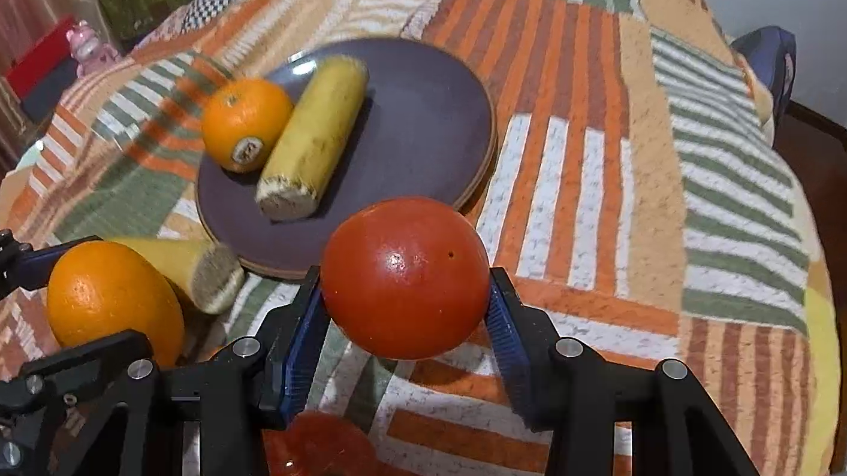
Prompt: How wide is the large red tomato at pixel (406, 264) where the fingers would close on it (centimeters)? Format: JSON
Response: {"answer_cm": 4.7}

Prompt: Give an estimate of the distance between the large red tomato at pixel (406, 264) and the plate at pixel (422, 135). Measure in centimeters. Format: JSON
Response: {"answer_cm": 13.6}

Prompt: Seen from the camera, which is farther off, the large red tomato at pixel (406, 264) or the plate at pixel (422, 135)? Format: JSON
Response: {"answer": "plate"}

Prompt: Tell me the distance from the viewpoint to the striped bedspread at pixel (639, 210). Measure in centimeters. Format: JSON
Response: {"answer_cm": 16.7}

